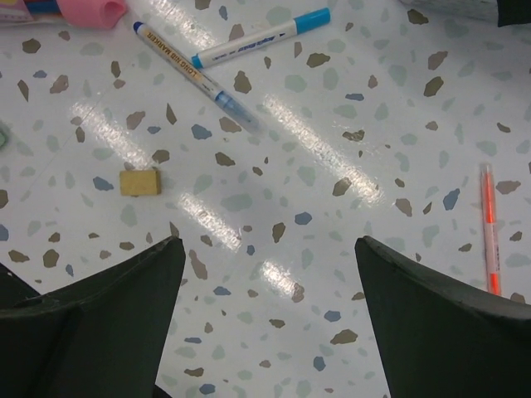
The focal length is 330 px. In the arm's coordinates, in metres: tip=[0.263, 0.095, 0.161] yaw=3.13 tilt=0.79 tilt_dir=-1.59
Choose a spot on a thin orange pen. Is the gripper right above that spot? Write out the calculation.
Thin orange pen: at (487, 180)
Going straight down, the gripper lands at: (268, 208)
Gap right in the picture ≈ 0.198 m
Gap up in the picture ≈ 0.027 m
Picture right, in the arm's axes = (cos(yaw), sin(yaw)) = (cos(3.13), sin(3.13)) = (-1.000, 0.012)
Picture up, in the arm's axes = (-sin(yaw), cos(yaw)) = (-0.012, -1.000)
Move = gap right · picture right + gap up · picture up = 0.198 · (-1.000, 0.012) + 0.027 · (-0.012, -1.000) = (-0.198, -0.025) m
Target = tip + move = (0.263, 0.095) + (-0.198, -0.025) = (0.065, 0.070) m
Length of the move = √((-0.198)² + (-0.025)²) = 0.200 m
Lined up (within 0.02 m)? 0.200 ≥ 0.02, so no
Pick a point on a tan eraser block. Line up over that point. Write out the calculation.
Tan eraser block: at (137, 182)
Going straight down, the gripper lands at: (268, 208)
Gap right in the picture ≈ -0.116 m
Gap up in the picture ≈ 0.024 m
Picture right, in the arm's axes = (cos(yaw), sin(yaw)) = (cos(3.13), sin(3.13)) = (-1.000, 0.012)
Picture up, in the arm's axes = (-sin(yaw), cos(yaw)) = (-0.012, -1.000)
Move = gap right · picture right + gap up · picture up = -0.116 · (-1.000, 0.012) + 0.024 · (-0.012, -1.000) = (0.116, -0.025) m
Target = tip + move = (0.263, 0.095) + (0.116, -0.025) = (0.379, 0.070) m
Length of the move = √(0.116² + (-0.025)²) = 0.119 m
Already lined up (within 0.02 m)? 0.119 ≥ 0.02, so no
